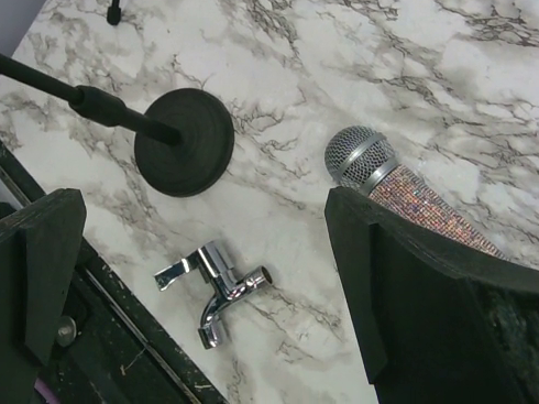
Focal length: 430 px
1. Swinging the camera to the left, is the microphone near column 362, row 162 lost from view later or earlier than the middle of the current shot?
A) later
B) earlier
B
2. Splitting the photo into two halves along a vertical line through the gripper, is the microphone near column 362, row 162 missing from the right or left part?
A) left
B) right
A
